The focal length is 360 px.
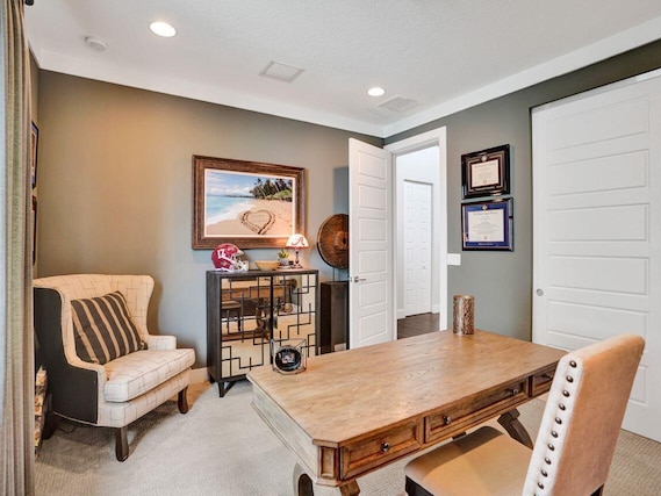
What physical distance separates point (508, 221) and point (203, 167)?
8.89 ft

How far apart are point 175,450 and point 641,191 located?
11.0 ft

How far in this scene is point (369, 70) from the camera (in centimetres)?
290

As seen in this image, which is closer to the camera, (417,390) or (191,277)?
(417,390)

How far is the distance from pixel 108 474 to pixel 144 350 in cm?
86

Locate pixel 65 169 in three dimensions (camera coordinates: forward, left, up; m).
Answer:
(2.74, 2.03, 0.61)

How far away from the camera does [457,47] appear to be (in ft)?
8.35

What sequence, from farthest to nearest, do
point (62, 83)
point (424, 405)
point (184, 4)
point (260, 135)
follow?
1. point (260, 135)
2. point (62, 83)
3. point (184, 4)
4. point (424, 405)

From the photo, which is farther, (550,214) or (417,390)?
(550,214)

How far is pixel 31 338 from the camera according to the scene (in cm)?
164

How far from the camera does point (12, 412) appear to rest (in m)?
1.45

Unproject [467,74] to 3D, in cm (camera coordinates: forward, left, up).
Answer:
(298, -115, 145)

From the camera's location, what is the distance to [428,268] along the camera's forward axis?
655cm

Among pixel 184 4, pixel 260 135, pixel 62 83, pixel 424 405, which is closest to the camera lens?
pixel 424 405

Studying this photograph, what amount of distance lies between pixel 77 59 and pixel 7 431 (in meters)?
2.61

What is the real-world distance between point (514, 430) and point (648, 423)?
123 cm

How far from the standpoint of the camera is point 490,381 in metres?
1.33

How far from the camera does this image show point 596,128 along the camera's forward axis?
2.50m

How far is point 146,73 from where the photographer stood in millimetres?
2965

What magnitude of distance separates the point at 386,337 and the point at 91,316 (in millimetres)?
2839

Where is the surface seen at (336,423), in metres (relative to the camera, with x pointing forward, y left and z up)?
(1.03, -0.02, -0.51)

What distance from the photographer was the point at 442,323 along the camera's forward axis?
11.6 feet

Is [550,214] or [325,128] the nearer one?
[550,214]
